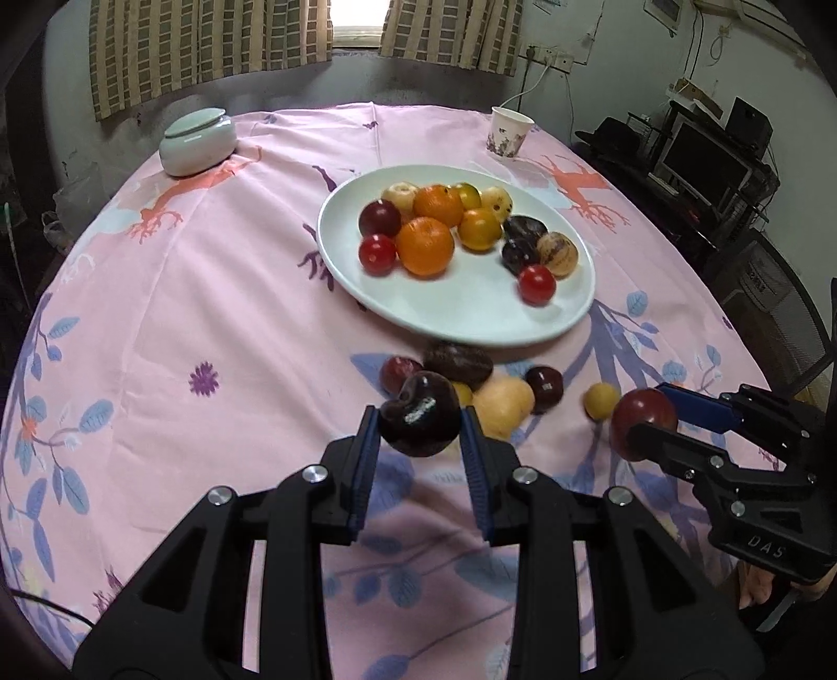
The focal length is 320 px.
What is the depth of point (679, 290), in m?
0.314
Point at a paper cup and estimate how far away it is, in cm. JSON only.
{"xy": [509, 132], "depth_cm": 42.7}
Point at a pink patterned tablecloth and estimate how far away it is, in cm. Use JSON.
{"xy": [210, 314], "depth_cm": 22.0}
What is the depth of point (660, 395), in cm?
13.1
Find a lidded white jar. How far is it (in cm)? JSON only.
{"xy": [198, 140], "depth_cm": 33.2}
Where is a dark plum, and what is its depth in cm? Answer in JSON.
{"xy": [419, 421], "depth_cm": 11.5}
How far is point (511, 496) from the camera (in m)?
0.074
